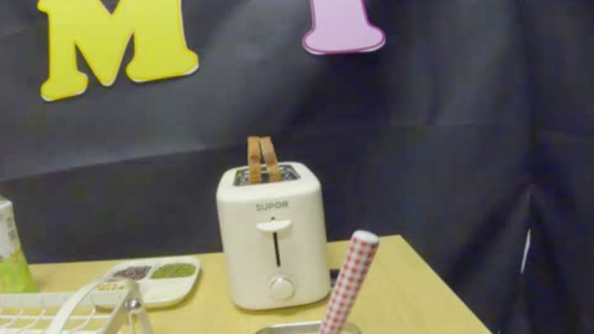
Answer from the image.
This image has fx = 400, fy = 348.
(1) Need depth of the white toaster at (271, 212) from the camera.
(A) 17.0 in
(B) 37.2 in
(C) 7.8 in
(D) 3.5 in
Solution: A
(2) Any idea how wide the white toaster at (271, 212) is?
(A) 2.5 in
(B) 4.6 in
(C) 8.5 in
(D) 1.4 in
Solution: B
